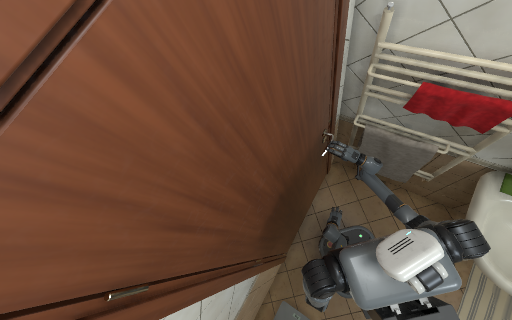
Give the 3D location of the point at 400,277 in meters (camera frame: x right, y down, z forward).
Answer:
(0.289, 0.235, 0.450)

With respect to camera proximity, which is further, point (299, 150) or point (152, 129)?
point (299, 150)

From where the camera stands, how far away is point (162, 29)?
23.9cm

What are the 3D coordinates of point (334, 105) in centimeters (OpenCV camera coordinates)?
(39.0, -27.1, 111.7)

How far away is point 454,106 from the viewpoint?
787 millimetres

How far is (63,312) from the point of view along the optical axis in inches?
10.84

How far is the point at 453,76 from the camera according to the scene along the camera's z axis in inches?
32.53

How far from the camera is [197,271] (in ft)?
1.833

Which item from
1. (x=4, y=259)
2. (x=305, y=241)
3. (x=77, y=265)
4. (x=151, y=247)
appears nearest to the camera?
(x=4, y=259)

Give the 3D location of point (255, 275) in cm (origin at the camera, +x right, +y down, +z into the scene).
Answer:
(-0.3, 58.7, 114.2)

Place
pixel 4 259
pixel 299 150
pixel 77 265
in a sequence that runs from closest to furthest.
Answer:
pixel 4 259, pixel 77 265, pixel 299 150

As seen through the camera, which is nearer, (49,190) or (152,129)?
(49,190)

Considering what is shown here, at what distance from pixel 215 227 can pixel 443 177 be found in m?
1.617

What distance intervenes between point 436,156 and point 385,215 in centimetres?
79.2

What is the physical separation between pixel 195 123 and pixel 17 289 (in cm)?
26.0

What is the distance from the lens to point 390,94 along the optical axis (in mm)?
1061

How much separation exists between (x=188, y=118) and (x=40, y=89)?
164 mm

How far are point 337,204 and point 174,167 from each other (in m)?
1.964

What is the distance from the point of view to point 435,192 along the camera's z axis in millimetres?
1714

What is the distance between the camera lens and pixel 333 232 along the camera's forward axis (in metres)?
1.180

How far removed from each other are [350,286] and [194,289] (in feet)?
1.471

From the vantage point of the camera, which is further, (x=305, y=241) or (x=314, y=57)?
(x=305, y=241)

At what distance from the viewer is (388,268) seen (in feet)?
1.537
